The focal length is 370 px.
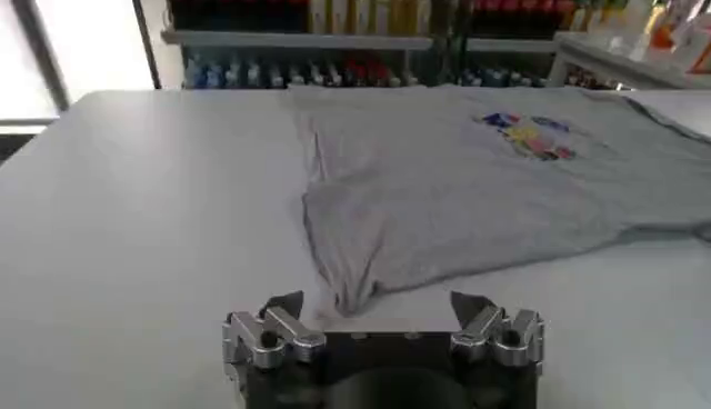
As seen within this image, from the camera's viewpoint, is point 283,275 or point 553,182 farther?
point 553,182

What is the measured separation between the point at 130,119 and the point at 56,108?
1.770 metres

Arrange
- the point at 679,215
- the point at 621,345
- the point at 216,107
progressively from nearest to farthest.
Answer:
the point at 621,345 → the point at 679,215 → the point at 216,107

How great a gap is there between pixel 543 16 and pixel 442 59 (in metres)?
0.448

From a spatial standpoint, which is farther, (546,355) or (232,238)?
(232,238)

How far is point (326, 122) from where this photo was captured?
0.477 meters

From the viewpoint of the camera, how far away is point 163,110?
1.567 feet

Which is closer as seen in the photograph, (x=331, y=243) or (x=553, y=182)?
(x=331, y=243)

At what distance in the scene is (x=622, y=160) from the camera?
17.63 inches

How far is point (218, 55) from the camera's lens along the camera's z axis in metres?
1.373

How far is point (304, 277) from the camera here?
0.259 metres

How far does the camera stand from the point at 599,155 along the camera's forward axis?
45.5 cm

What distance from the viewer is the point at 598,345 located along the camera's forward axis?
9.06 inches

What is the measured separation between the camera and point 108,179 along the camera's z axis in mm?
342

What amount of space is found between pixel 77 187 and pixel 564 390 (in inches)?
16.11

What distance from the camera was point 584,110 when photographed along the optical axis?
0.585 meters

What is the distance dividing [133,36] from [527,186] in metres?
1.889

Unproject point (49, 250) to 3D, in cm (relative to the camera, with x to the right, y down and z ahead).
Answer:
(-22.3, 3.0, 26.4)

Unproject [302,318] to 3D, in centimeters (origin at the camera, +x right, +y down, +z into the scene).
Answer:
(-3.4, 6.9, 23.1)

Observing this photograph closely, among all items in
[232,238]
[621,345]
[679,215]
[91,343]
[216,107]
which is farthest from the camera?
[216,107]

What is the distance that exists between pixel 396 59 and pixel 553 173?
1.239 metres

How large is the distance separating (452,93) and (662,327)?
0.454 meters

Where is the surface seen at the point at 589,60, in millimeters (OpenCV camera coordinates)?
(722, -461, 1127)
